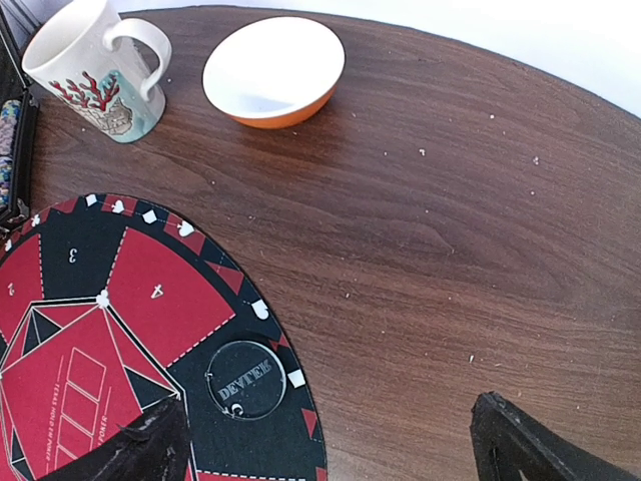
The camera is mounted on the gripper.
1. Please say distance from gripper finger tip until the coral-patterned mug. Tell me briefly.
Estimated at 28.2 centimetres.
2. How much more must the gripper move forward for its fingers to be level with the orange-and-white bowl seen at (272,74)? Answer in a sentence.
It's 25.9 centimetres.
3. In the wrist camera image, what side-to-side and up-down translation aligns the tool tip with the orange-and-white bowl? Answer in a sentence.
Translate 5.0 centimetres left and 11.1 centimetres up.
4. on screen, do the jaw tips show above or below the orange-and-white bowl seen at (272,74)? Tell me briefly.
In the camera image, the jaw tips are below the orange-and-white bowl seen at (272,74).
